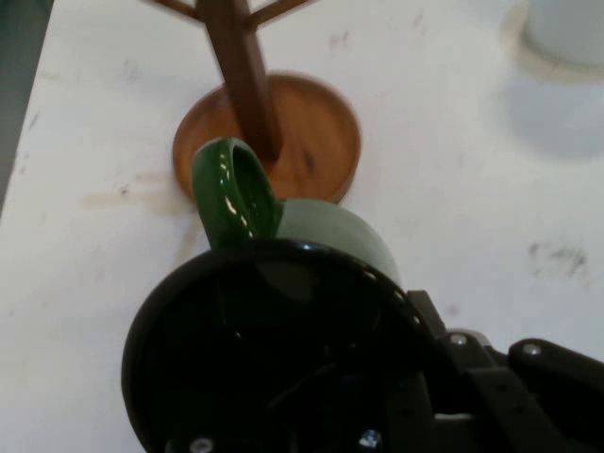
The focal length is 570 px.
Question: Tell me which of point 558,50 and point 263,69 is more distant from the lens.
Answer: point 558,50

Question: Tell me which of point 497,329 and point 377,195 is more distant from the lens.
Answer: point 377,195

Question: Where along the depth axis is point 410,223, counting from the camera?
Answer: 412 mm

